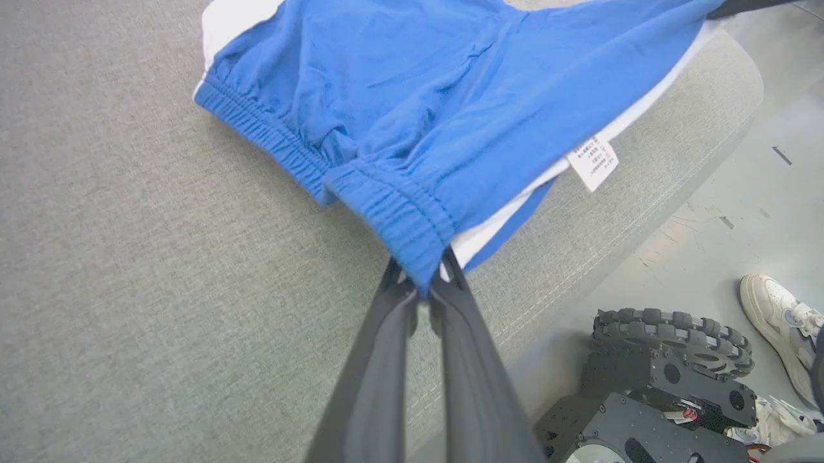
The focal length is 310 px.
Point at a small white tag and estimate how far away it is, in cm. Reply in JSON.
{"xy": [593, 159], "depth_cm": 13.2}
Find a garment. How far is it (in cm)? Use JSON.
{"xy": [413, 121], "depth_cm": 16.7}
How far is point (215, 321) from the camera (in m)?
0.153
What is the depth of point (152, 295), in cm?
14.9
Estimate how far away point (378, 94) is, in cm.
20.1
